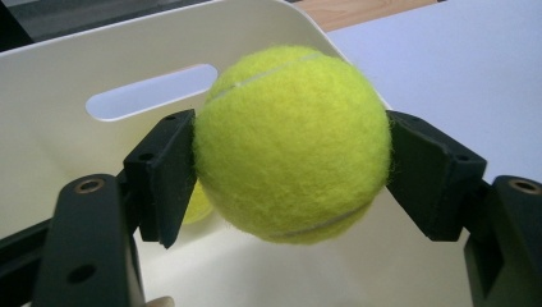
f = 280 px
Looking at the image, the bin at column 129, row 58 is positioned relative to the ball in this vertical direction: up.
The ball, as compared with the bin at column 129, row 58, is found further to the right in the image.
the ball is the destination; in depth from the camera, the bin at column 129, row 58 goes closer
